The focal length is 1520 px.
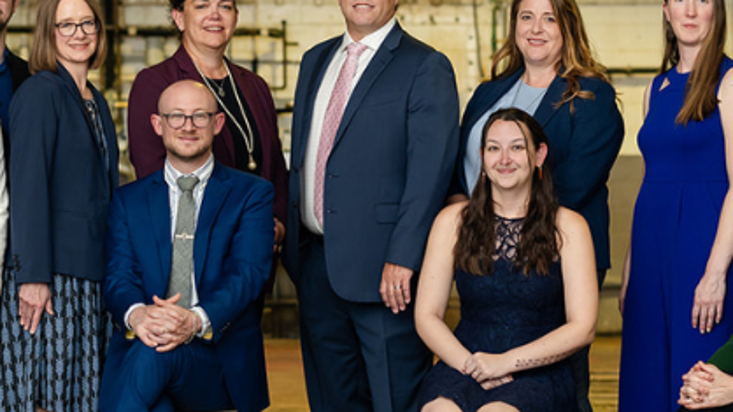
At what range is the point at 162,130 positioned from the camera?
12.8 feet

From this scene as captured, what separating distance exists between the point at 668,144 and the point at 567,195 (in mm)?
302

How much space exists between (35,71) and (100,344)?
0.73 m

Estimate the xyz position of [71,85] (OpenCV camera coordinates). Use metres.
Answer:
(-0.75, -0.31, 3.96)

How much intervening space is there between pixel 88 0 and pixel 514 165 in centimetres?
120

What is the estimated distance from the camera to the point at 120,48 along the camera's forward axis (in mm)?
12730

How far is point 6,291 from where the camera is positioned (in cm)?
385

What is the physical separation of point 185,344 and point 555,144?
3.64 feet

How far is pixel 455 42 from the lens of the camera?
41.2ft

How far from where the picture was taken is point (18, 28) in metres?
12.8

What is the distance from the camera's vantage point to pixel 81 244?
386 centimetres

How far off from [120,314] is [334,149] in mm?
742

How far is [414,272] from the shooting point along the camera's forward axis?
4020 mm

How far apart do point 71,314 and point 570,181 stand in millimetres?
1343

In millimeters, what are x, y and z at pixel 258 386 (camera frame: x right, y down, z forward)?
(-272, 458, 3858)

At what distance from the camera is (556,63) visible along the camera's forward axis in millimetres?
4110

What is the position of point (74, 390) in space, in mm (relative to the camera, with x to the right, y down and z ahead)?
(-728, 461, 3839)

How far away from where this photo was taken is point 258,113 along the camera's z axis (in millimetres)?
4392
